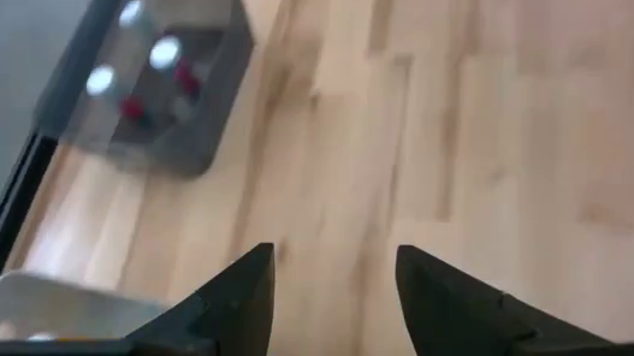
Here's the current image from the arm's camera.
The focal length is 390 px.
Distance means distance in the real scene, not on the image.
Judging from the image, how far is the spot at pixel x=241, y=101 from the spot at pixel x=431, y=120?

Approx. 18.1 cm

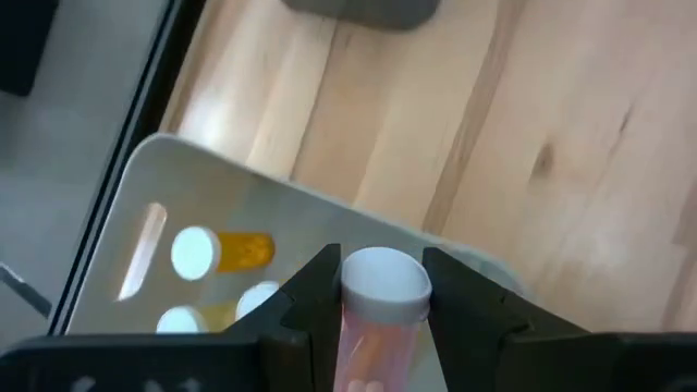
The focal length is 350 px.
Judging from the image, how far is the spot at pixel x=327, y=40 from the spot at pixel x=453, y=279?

Approx. 21.0 cm

